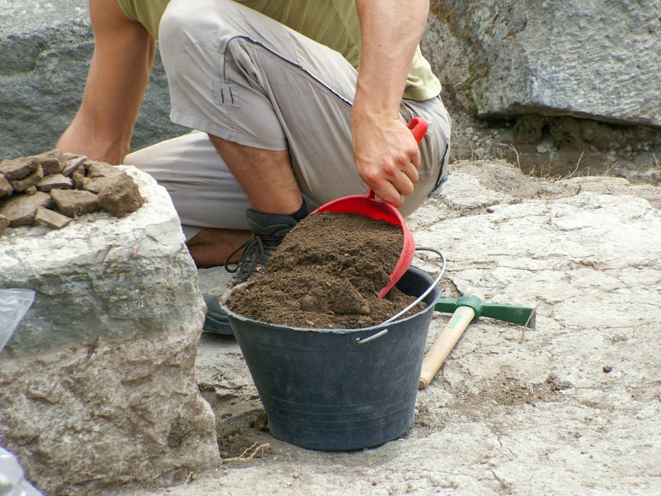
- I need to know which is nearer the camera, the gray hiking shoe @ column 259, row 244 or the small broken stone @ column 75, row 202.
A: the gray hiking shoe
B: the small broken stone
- B
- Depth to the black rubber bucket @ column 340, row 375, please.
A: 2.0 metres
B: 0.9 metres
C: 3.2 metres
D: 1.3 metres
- D
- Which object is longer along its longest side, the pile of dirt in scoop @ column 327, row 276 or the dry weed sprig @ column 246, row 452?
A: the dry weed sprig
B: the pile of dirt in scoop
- B
